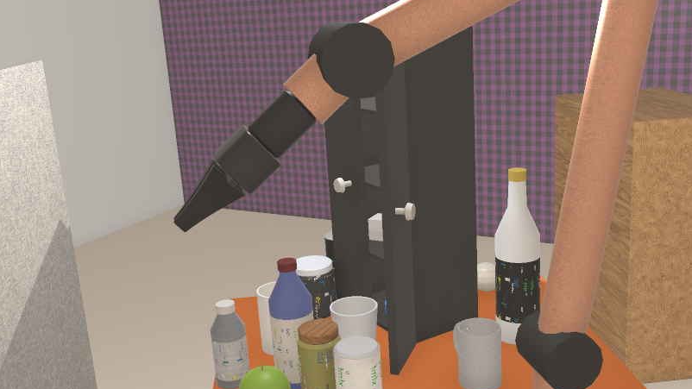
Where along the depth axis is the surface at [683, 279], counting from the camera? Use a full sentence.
Along the camera's viewing axis, the surface at [683, 279] is 101.0 in out.

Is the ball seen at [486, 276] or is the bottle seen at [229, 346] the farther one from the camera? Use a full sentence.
Given the ball seen at [486, 276] and the bottle seen at [229, 346], the farther one from the lens is the ball.

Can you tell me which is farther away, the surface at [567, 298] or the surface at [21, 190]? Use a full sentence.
Comparing the surface at [567, 298] with the surface at [21, 190], the object at greater depth is the surface at [21, 190].

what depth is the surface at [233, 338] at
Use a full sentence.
Along the camera's viewing axis, the surface at [233, 338] is 45.6 in out.

